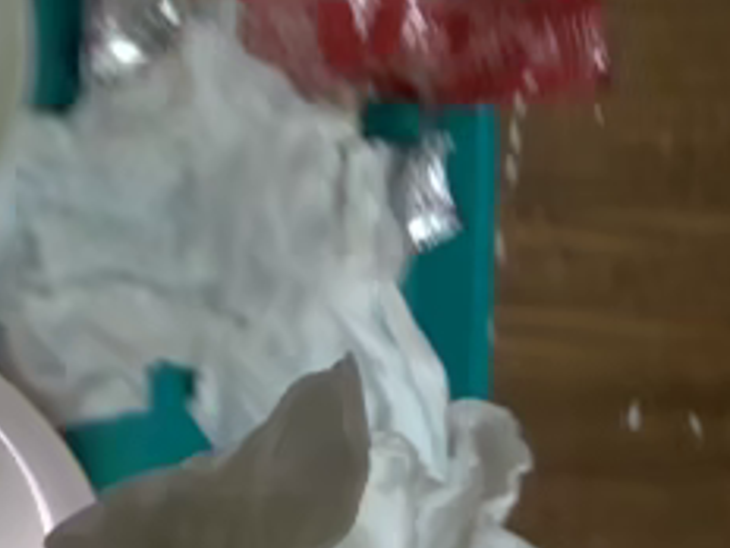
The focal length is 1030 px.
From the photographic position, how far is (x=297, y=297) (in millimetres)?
246

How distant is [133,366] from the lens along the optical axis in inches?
9.95

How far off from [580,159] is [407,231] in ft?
0.229

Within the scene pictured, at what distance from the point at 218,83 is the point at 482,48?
67 millimetres

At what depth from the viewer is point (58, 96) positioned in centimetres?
24.4

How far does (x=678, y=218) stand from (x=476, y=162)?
3.31 inches

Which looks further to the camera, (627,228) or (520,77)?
(627,228)

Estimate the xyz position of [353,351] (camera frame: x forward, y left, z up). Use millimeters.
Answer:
(255, 4, -19)

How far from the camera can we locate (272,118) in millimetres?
230

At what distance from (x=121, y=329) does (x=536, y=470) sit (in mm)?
152

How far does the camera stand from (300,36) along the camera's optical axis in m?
0.231

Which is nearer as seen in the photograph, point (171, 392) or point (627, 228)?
point (171, 392)

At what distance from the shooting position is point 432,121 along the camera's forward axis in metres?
0.278

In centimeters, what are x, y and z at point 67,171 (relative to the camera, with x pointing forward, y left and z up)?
(22.9, 6.9, 2.4)

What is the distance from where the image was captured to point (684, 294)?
341 millimetres

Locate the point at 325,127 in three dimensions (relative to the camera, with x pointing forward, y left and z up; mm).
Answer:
(237, 10, 34)

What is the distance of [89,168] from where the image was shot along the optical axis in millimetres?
228

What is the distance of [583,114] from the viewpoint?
1.020 ft

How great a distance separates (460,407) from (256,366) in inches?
2.18

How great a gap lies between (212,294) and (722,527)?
8.52 inches
